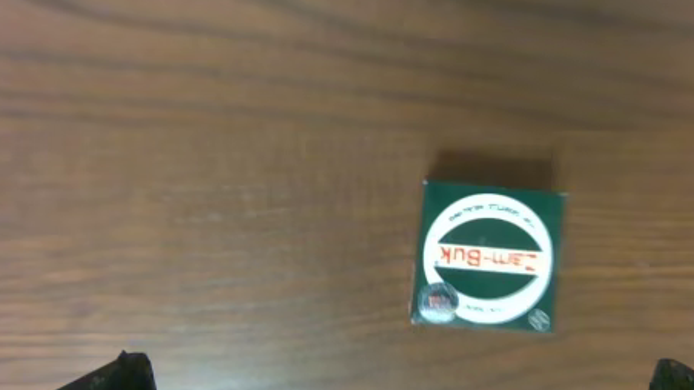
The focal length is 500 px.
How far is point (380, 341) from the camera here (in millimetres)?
238

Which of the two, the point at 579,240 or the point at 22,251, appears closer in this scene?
the point at 579,240

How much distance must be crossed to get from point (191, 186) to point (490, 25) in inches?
6.56

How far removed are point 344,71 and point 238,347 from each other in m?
0.143

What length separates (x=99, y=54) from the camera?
258 millimetres

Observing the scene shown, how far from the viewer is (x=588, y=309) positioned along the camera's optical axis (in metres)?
0.230

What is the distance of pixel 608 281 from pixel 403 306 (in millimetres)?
102

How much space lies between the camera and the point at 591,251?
0.761 ft

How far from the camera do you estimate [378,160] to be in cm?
24.4

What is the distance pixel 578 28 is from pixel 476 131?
7.3 cm

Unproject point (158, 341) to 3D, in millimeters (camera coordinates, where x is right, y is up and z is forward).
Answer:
(-89, -71, 246)

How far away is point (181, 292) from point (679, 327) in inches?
9.59

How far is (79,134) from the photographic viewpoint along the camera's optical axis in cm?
25.6

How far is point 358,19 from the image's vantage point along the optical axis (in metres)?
0.248

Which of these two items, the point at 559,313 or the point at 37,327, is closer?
the point at 559,313

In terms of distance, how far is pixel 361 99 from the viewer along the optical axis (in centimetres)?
24.6

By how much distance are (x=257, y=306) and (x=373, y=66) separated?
0.424 ft

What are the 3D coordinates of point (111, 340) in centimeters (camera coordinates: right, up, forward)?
(-11.2, -7.0, 24.8)

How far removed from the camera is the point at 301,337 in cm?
24.1

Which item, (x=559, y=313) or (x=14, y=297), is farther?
(x=14, y=297)

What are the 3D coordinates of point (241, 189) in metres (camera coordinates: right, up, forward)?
(-0.050, 0.002, 0.248)
